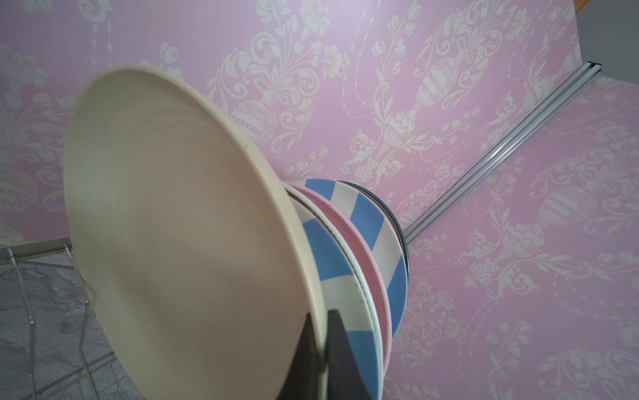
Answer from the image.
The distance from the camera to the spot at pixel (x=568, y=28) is 0.485m.
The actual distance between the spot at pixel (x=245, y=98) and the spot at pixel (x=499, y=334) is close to 0.748m.
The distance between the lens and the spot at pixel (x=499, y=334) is 0.543m.
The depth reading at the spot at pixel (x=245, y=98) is 0.380m.
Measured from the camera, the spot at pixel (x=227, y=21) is 0.315m away.
